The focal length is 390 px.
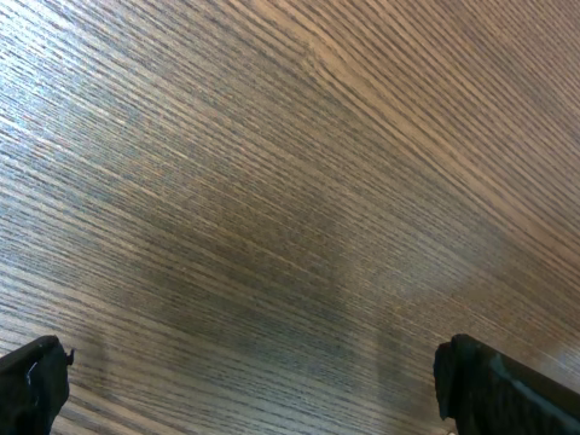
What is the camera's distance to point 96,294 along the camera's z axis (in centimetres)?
11.3

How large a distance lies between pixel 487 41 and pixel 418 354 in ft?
0.404

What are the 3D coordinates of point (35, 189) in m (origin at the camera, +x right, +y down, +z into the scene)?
(-0.071, -0.008, 0.104)

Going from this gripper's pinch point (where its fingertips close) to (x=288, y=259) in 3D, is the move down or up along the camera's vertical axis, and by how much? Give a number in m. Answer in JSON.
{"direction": "up", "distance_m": 0.020}

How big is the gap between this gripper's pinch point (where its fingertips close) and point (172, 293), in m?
0.040

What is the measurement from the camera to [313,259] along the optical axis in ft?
0.451

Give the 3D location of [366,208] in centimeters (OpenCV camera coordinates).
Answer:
(2.7, -0.3, 14.3)

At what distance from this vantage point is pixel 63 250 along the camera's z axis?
0.354 ft

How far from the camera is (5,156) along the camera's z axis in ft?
0.329

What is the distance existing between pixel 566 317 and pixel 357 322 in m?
0.109

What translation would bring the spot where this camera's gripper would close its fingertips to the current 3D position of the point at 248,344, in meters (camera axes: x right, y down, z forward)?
(-0.005, 0.009, 0.038)

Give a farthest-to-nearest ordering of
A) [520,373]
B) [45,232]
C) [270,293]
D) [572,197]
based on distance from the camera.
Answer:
[572,197] → [270,293] → [45,232] → [520,373]

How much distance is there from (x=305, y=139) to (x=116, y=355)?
0.300 ft

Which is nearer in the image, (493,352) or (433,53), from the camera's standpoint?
(493,352)

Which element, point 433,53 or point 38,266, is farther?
point 433,53

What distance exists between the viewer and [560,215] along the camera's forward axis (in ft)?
0.585

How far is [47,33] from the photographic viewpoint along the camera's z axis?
0.101 metres

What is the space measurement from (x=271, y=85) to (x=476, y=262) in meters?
0.109

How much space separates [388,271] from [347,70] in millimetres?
73

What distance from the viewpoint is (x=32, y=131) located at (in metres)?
0.102

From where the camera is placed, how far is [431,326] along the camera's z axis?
16.0 centimetres

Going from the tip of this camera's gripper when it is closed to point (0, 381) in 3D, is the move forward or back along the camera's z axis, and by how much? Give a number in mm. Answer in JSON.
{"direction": "back", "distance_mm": 26}

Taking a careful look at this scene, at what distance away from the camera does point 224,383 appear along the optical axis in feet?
0.428

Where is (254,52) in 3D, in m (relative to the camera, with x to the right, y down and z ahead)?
(-0.011, -0.052, 0.122)

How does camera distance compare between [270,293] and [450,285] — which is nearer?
[270,293]

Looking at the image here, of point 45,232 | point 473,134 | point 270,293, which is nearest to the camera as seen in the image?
point 45,232

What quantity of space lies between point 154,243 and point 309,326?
62 mm
